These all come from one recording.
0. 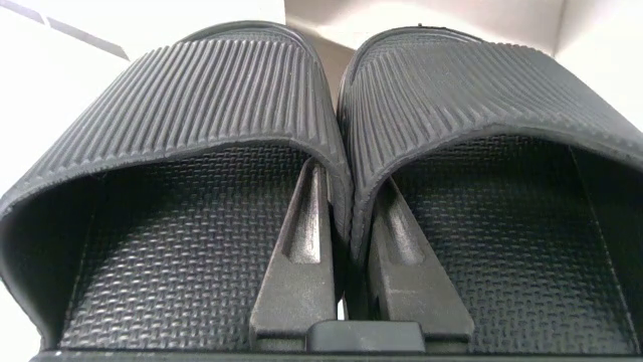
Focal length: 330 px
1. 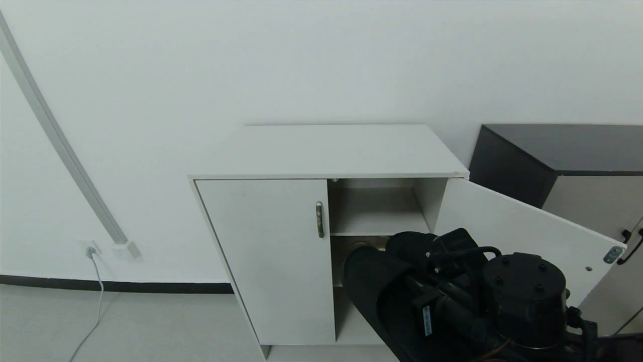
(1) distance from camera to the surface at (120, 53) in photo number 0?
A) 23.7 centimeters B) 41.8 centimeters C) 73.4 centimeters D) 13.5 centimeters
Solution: C) 73.4 centimeters
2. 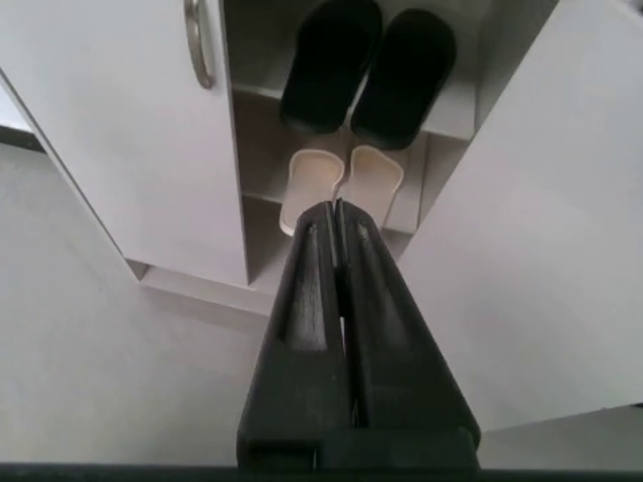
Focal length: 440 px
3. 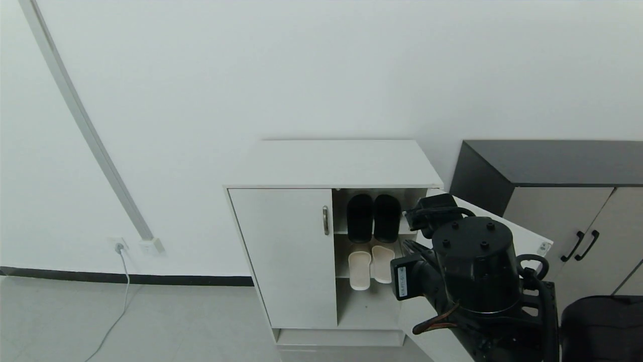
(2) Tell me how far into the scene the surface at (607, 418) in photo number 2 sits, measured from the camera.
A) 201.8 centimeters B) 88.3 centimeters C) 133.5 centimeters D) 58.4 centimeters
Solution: B) 88.3 centimeters
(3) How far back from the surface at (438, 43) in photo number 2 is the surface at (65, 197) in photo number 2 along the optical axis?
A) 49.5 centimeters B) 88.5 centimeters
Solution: A) 49.5 centimeters
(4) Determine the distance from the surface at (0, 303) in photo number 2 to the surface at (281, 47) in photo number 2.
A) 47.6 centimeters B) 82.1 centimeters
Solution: B) 82.1 centimeters
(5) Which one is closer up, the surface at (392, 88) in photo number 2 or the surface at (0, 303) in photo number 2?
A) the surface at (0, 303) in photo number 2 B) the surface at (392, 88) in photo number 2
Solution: B) the surface at (392, 88) in photo number 2
